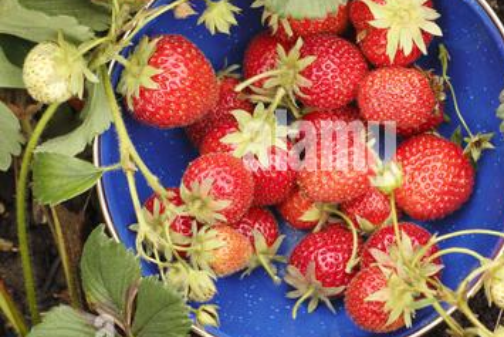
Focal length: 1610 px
Side to side, the width of the green stalk @ (24, 212) is about 4 mm.
To grasp the ripe red strawberry @ (169, 83), the gripper must open about 39 mm.
Edge to edge, the unripe white strawberry @ (56, 73) spans 24 mm.
